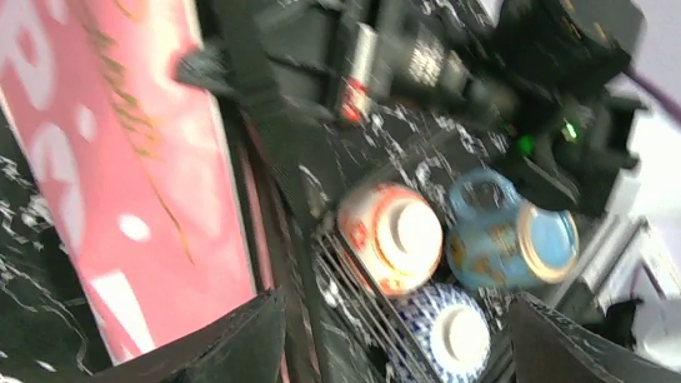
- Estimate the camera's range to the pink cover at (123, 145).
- 255 mm.
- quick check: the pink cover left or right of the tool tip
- Left.
